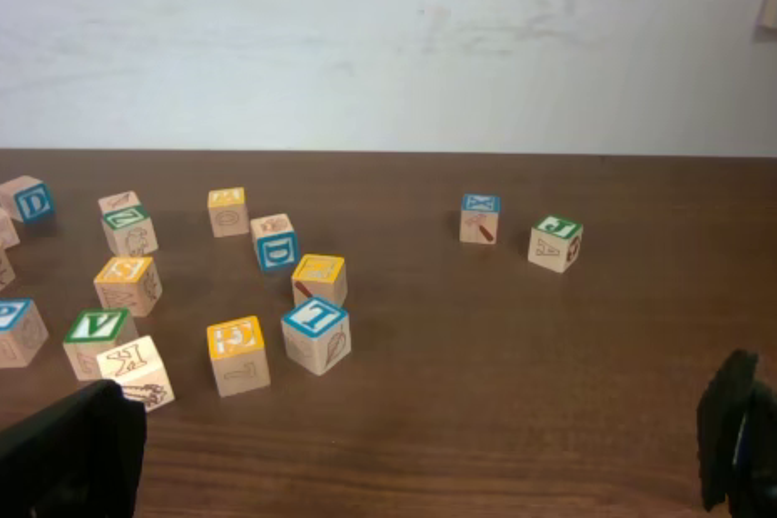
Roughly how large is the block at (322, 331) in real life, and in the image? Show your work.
Actual span ~ 4.4 cm
Edges: (290, 354), (347, 314)
Span in the image = sqrt((347 - 290)**2 + (354 - 314)**2) = 70 px
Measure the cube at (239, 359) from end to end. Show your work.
Actual span ~ 4.2 cm
Edges: (229, 321), (247, 390)
Span in the image = sqrt((247 - 229)**2 + (390 - 321)**2) = 71 px
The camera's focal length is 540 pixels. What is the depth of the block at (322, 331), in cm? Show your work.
Distance from the camera = focal length * actual span / span in the image = 540 * 4.4 / 70 = 33.9 cm
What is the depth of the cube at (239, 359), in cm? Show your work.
Distance from the camera = focal length * actual span / span in the image = 540 * 4.2 / 71 = 31.9 cm
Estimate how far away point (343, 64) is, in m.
0.594
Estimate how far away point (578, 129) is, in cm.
61.5
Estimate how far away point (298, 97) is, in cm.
61.5
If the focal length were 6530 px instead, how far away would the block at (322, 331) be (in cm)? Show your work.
Distance from the camera = focal length * actual span / span in the image = 6530 * 4.4 / 70 = 410.5 cm
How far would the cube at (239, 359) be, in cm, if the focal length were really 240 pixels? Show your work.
Distance from the camera = focal length * actual span / span in the image = 240 * 4.2 / 71 = 14.2 cm
